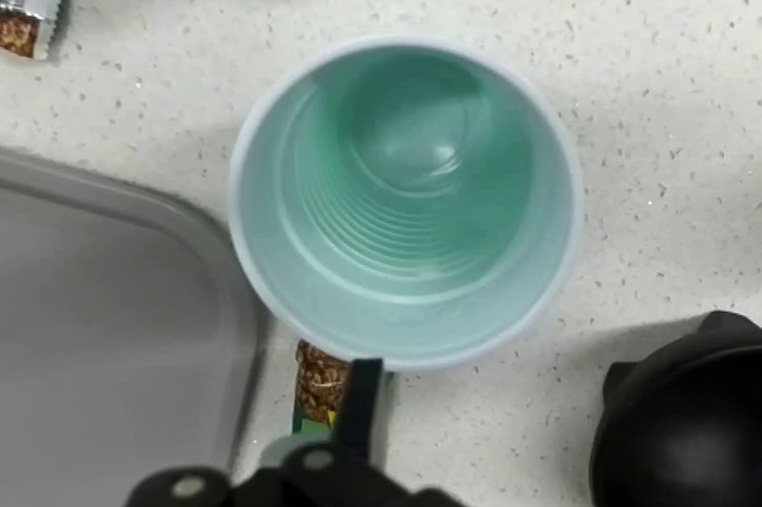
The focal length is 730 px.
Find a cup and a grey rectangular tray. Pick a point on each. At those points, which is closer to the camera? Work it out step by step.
Cup: at (405, 208), depth ≈ 29.4 cm
Grey rectangular tray: at (26, 306), depth ≈ 32.9 cm
Compare the depths: 29.4 < 32.9
Closer: cup
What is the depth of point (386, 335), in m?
0.220
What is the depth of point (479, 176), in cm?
29.5
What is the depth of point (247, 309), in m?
0.313
